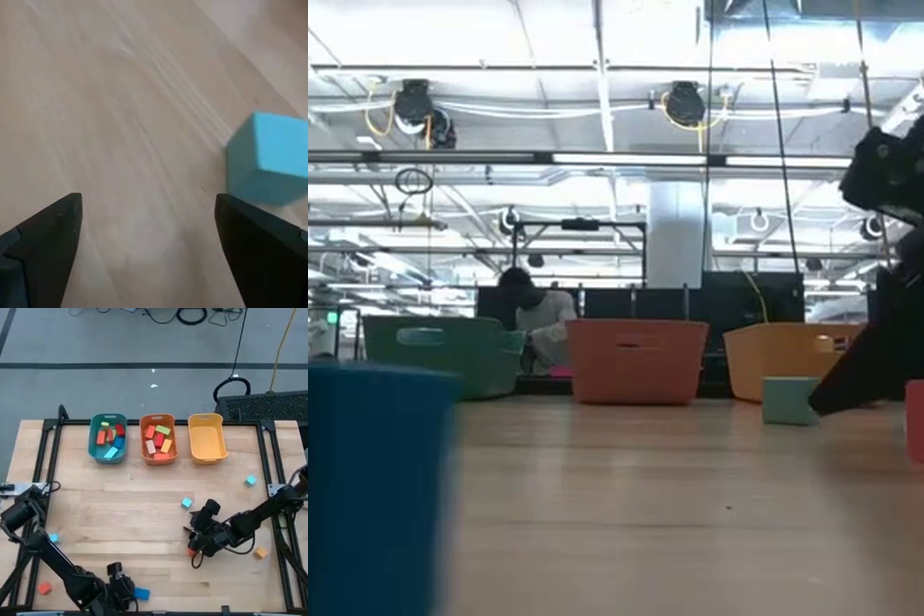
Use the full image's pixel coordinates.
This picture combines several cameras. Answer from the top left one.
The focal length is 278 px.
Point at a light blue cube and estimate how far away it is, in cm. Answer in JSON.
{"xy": [274, 158], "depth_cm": 11.3}
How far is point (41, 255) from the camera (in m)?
0.068
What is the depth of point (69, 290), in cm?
10.7
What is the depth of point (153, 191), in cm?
13.2
